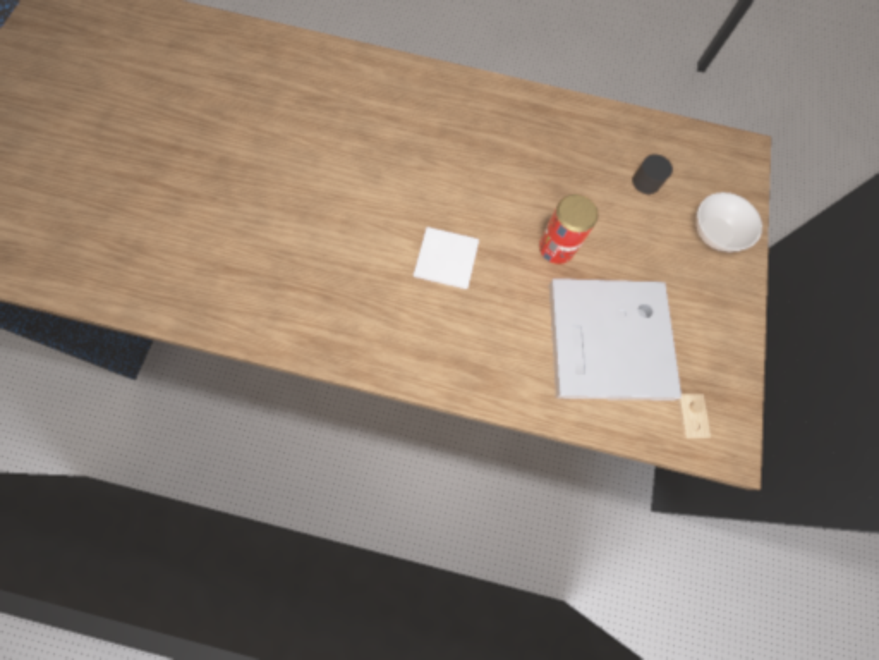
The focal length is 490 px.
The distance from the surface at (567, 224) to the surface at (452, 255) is 20 cm.
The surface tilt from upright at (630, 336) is 90 deg.
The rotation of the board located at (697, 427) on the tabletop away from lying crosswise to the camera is 89 deg.
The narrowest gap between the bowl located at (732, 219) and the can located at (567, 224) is 21 cm.
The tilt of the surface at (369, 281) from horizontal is 0 deg.
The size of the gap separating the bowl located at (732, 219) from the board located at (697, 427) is 26 cm.
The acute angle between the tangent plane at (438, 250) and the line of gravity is 90 deg.
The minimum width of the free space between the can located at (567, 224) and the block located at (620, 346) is 4 cm.
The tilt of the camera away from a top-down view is 18 deg.
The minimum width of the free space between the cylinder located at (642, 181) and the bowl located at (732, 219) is 7 cm.
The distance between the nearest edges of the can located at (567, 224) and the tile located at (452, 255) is 11 cm.
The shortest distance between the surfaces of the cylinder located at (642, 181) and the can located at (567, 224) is 17 cm.
